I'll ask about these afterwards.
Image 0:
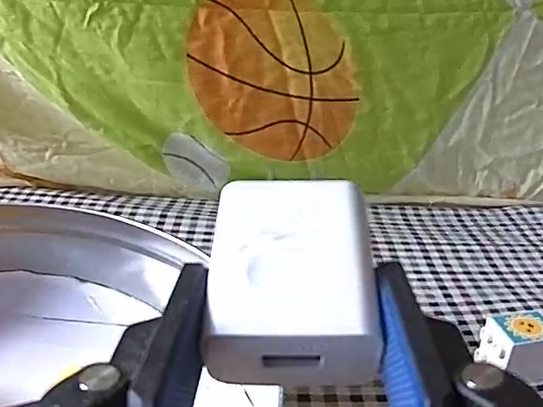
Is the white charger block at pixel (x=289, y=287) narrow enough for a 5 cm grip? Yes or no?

yes

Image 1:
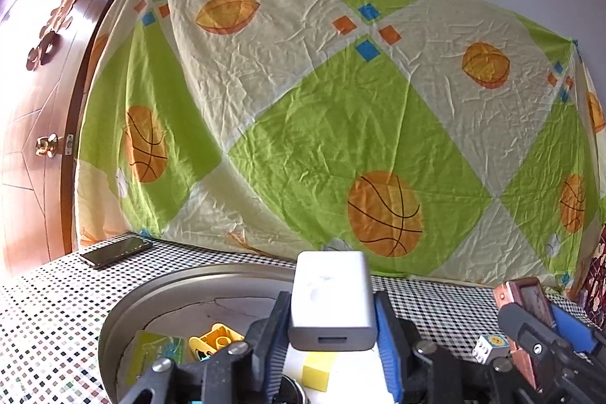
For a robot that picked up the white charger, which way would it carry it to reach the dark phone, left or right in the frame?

left

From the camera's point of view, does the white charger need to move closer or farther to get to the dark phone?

farther

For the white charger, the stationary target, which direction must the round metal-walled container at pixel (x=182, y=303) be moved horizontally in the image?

right

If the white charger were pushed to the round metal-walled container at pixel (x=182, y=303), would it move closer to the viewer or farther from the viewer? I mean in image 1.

farther

